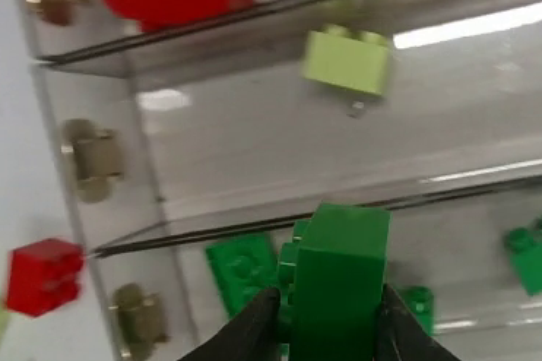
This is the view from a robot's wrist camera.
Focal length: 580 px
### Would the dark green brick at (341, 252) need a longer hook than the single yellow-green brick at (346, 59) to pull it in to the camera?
No.

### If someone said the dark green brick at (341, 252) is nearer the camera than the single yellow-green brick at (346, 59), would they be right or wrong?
Right.

